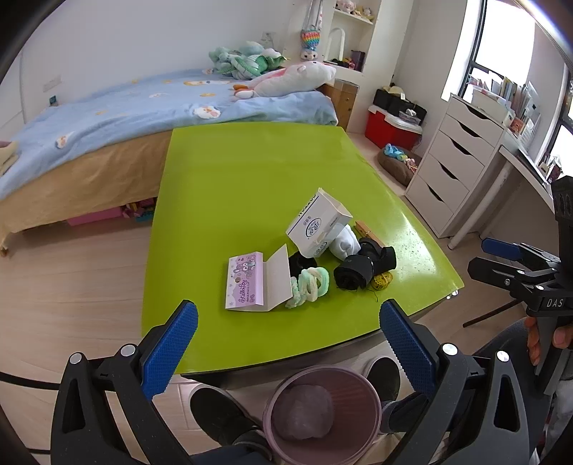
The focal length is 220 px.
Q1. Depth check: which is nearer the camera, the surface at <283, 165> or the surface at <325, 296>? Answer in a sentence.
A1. Of the surface at <283, 165> and the surface at <325, 296>, the one in front from the camera's view is the surface at <325, 296>.

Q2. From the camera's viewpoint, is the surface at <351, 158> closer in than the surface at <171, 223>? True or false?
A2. false

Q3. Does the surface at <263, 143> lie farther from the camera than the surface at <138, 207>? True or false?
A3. false

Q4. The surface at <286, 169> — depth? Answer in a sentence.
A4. The surface at <286, 169> has a depth from the camera of 40.3 centimeters.

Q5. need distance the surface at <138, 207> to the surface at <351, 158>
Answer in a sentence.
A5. The surface at <138, 207> and the surface at <351, 158> are 80.8 centimeters apart.

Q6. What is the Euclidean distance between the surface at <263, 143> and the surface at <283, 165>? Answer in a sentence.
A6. As the crow flies, the surface at <263, 143> to the surface at <283, 165> is 10.6 centimeters.

